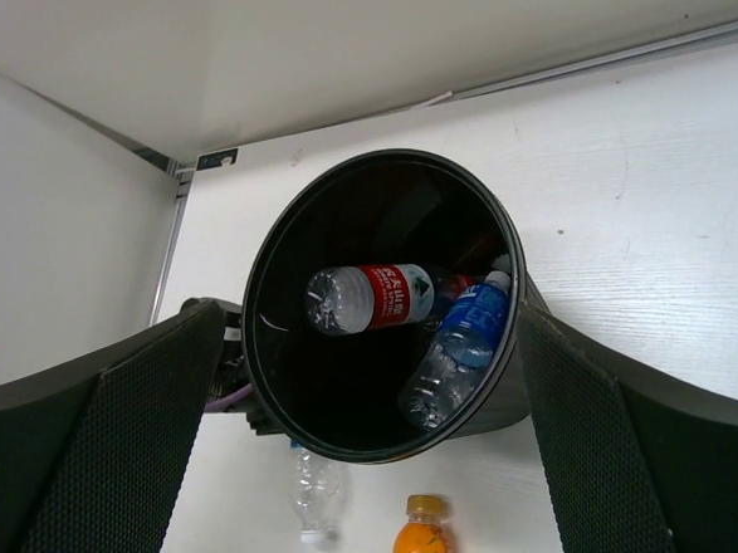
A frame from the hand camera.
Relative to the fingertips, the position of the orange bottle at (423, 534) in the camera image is lower.
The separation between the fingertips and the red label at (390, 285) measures 0.324 meters.
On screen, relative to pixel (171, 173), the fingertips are lower.
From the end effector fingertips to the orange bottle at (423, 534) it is 0.444 meters.
